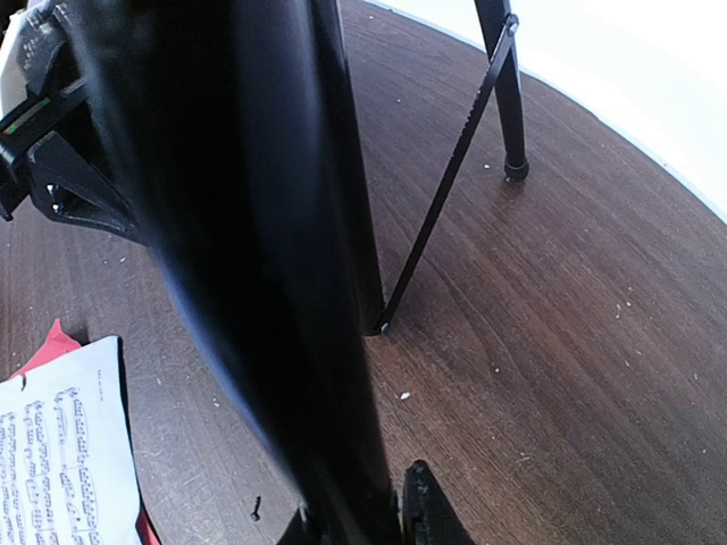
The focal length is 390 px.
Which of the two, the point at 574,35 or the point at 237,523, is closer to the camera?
the point at 237,523

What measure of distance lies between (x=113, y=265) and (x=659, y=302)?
41.8 cm

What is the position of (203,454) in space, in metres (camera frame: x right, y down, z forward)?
(-0.098, 0.110, 0.197)

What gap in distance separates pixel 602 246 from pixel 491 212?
0.272ft

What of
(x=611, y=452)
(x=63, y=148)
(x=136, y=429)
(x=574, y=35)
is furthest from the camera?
(x=574, y=35)

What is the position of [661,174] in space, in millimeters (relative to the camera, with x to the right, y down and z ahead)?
(248, -81, 254)

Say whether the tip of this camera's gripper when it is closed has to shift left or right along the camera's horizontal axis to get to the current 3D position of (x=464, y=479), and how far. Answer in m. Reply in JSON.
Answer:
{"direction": "right", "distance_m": 0.048}

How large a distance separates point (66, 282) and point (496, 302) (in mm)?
360

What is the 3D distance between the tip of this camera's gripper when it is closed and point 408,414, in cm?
10.9

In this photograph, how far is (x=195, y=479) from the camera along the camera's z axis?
0.189 metres

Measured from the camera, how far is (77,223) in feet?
0.577

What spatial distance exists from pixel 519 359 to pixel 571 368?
0.033m

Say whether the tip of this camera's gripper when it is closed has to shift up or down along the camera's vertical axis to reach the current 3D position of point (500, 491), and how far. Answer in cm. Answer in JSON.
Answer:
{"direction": "down", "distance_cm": 6.0}

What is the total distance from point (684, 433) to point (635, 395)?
4.4 centimetres

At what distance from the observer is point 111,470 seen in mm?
192

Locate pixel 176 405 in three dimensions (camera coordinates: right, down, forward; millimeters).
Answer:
(-122, 86, 214)

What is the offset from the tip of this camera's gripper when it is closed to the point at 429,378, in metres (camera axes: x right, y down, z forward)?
(0.032, 0.006, 0.114)

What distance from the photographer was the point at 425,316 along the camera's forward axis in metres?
0.225

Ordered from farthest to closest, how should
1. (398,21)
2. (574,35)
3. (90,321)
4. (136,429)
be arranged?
(398,21), (574,35), (90,321), (136,429)

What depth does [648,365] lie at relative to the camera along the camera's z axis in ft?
0.613

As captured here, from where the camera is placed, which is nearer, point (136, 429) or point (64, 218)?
point (64, 218)

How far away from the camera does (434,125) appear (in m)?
0.307

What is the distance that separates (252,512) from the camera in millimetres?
178

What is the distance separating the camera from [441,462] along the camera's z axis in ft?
0.598

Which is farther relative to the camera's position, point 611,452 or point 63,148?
point 611,452

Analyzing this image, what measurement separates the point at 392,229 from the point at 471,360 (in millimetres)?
102

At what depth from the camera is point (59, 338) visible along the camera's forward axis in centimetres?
23.8
